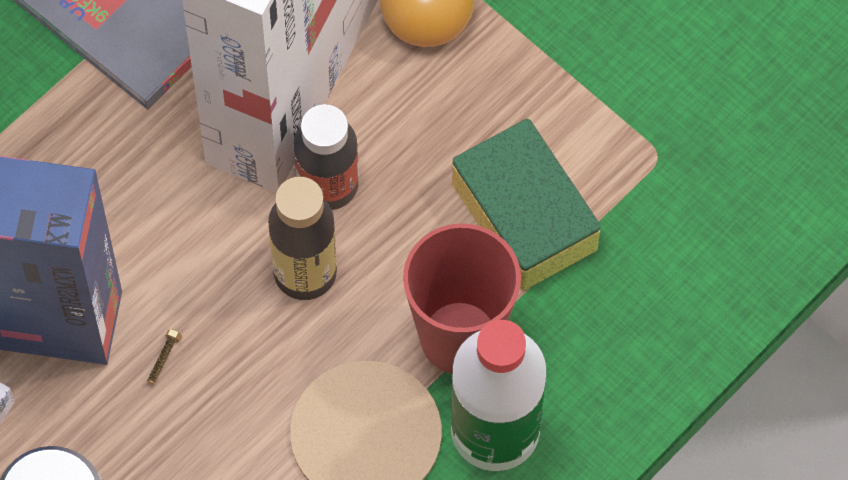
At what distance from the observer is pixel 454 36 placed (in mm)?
2169

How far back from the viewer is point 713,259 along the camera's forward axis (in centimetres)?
213.2

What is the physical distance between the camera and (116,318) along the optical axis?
2.110m

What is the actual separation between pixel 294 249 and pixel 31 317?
174 millimetres

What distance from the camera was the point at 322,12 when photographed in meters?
2.058

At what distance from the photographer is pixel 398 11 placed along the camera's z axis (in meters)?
2.151

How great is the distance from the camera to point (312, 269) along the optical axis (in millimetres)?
2072

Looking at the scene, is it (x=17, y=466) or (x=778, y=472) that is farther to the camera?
(x=778, y=472)

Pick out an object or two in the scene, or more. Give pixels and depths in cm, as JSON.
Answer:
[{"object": "coaster", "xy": [365, 425], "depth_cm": 207.9}]

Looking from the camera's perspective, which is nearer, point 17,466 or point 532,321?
point 17,466

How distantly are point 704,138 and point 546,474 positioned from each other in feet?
0.875

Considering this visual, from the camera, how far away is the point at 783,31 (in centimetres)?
220.0

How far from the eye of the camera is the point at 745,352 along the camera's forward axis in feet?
6.907

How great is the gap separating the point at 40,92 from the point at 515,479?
42.7 cm

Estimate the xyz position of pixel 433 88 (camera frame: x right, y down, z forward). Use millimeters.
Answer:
(7, -104, 2181)

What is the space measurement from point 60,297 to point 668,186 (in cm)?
43.0

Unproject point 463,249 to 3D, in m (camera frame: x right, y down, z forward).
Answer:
(0.026, 0.006, 2.051)

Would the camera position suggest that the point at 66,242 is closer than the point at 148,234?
Yes
